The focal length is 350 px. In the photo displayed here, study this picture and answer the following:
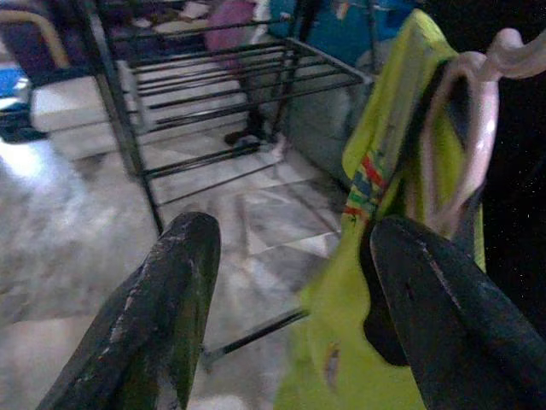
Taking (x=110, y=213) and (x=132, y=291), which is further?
(x=110, y=213)

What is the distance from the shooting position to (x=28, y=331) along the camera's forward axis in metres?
0.813

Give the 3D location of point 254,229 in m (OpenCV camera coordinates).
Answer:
(-0.057, 0.074, 1.040)

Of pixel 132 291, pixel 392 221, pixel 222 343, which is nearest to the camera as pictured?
pixel 132 291

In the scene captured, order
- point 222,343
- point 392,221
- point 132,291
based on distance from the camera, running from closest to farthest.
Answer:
point 132,291 → point 392,221 → point 222,343

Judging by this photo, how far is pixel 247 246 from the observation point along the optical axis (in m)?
0.989

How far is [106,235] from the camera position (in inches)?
40.06

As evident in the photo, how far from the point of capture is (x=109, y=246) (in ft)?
3.243

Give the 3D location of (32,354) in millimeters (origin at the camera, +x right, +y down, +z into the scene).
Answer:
(-544, 339, 778)

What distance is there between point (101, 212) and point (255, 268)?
541mm

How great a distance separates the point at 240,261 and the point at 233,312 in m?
0.152

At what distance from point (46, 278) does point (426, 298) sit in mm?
1065

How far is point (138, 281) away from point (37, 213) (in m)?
1.240

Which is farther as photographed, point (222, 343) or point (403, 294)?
point (222, 343)

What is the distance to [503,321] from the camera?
5.8cm

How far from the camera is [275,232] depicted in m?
1.032

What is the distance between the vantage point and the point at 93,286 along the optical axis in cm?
89.5

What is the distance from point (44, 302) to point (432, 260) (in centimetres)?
102.3

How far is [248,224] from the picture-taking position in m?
1.054

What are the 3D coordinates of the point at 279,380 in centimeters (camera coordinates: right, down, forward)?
(1.3, 37.8, 74.0)

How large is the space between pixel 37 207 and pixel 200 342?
1254mm

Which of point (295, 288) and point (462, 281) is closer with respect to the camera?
point (462, 281)

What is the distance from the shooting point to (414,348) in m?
0.077
